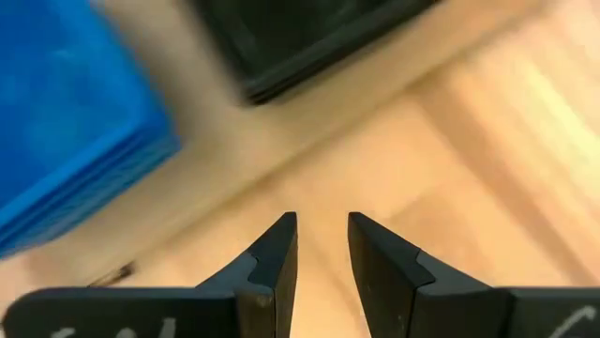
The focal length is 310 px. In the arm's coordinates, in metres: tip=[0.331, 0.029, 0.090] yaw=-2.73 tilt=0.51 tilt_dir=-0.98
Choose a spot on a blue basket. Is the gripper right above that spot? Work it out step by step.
Blue basket: pixel (86, 134)
Spot straight below the gripper: (328, 217)
Error right in the picture ~ -0.138 m
Error up in the picture ~ 0.047 m
Picture right, in the arm's axes = (cos(yaw), sin(yaw)) = (cos(-2.73), sin(-2.73)) = (-0.916, -0.400)
Picture up, in the arm's axes = (-sin(yaw), cos(yaw)) = (0.400, -0.916)
Move = error right * picture right + error up * picture up = -0.138 * (-0.916, -0.400) + 0.047 * (0.400, -0.916) = (0.145, 0.012) m
Target = tip + move = (0.331, 0.029) + (0.145, 0.012) = (0.476, 0.041) m
Distance to move = sqrt(0.145**2 + 0.012**2) = 0.145 m
Lined up (within 0.02 m)? 0.145 >= 0.02, so no
